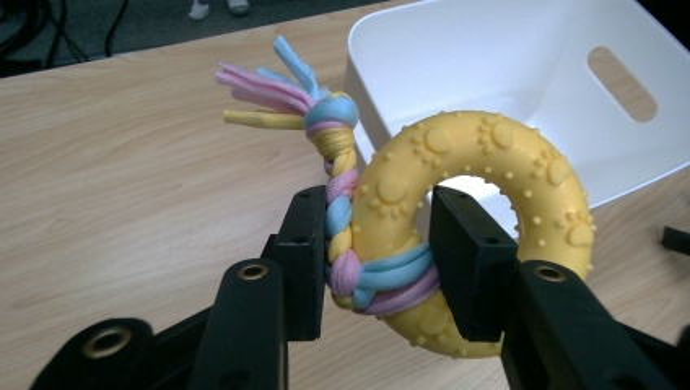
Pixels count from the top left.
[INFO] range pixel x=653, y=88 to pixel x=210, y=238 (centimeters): 40.7
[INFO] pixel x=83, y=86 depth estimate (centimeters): 36.8
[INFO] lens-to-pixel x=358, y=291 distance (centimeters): 8.9
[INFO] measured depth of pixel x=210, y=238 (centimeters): 32.1
